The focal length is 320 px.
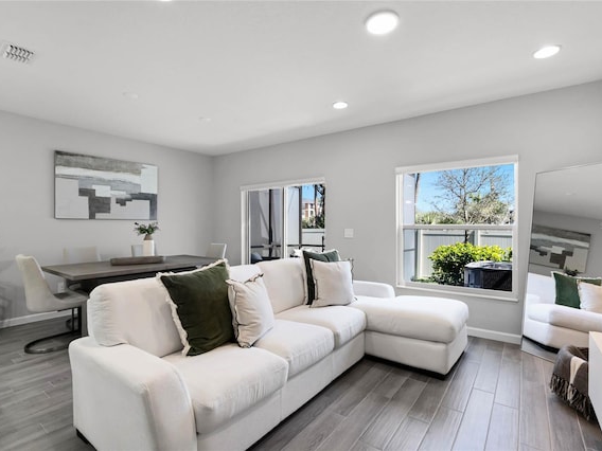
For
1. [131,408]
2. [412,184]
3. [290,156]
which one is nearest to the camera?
[131,408]

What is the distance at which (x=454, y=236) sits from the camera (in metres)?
3.77

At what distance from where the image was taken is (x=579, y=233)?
2.72m

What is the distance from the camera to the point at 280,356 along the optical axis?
74.9 inches

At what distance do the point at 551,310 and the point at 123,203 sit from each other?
17.6 ft

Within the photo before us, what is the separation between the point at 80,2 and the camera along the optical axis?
190cm

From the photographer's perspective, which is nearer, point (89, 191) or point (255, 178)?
point (89, 191)

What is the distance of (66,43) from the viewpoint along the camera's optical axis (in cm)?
232

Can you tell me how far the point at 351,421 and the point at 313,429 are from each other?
247 millimetres

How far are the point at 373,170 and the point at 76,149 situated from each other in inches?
158

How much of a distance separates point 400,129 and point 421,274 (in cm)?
183

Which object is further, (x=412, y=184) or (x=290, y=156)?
(x=290, y=156)

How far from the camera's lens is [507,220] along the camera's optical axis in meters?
3.44

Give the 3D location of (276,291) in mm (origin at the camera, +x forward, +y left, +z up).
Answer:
(2793, 218, -581)

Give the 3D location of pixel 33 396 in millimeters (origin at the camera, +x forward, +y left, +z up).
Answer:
(2223, 1874, -1199)

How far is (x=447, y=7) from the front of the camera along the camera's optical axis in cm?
194

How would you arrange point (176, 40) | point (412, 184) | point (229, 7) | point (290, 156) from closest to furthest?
point (229, 7) < point (176, 40) < point (412, 184) < point (290, 156)

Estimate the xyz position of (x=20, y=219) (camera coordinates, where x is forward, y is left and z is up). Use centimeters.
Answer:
(387, 342, 7)

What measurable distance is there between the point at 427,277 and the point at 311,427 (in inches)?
103

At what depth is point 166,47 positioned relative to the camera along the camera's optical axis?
93.2 inches

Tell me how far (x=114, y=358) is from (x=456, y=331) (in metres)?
2.34

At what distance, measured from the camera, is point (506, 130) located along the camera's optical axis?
3.33 metres
